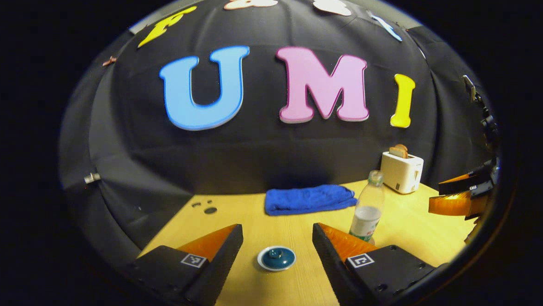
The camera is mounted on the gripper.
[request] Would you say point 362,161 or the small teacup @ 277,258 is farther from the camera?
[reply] point 362,161
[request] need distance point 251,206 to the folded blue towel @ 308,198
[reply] 21.5 cm
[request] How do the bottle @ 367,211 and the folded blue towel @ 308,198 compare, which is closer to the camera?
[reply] the bottle
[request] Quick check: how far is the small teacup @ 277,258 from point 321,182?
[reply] 42.5 cm
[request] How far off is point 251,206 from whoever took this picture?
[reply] 51.4 cm
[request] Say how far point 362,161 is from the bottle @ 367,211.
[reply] 42.2 cm
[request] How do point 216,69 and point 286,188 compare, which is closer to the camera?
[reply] point 216,69
